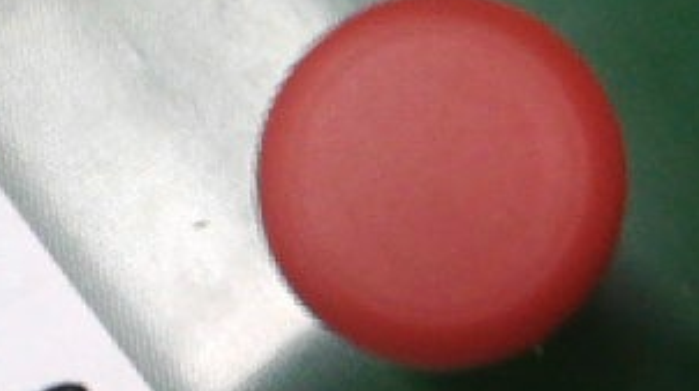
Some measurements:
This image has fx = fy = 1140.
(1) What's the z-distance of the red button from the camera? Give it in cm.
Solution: 10.0 cm
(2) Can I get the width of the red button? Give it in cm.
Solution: 3.3 cm
